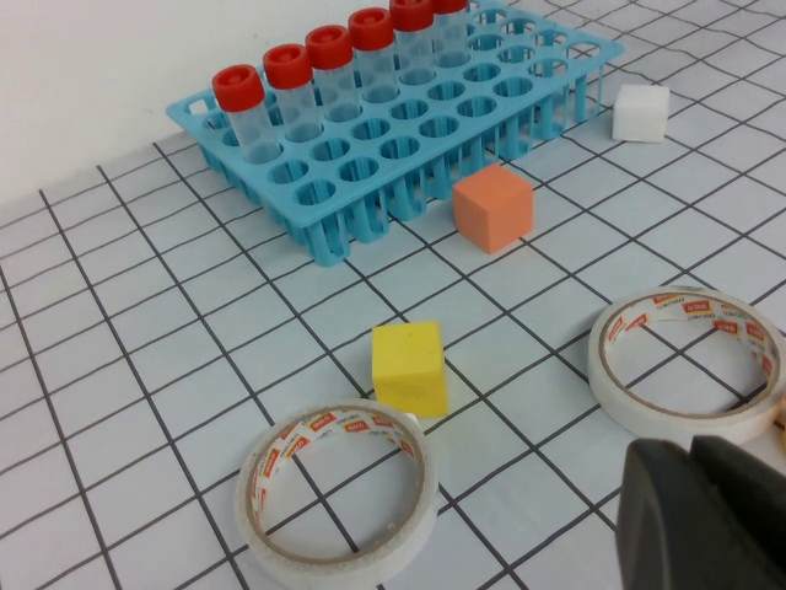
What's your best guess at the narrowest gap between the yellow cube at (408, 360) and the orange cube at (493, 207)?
approx. 98 mm

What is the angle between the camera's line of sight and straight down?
approx. 48 degrees

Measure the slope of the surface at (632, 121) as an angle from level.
approx. 86 degrees

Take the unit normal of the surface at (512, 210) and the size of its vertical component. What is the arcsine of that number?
approx. 1 degree

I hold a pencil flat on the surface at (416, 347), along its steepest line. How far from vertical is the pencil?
approx. 89 degrees

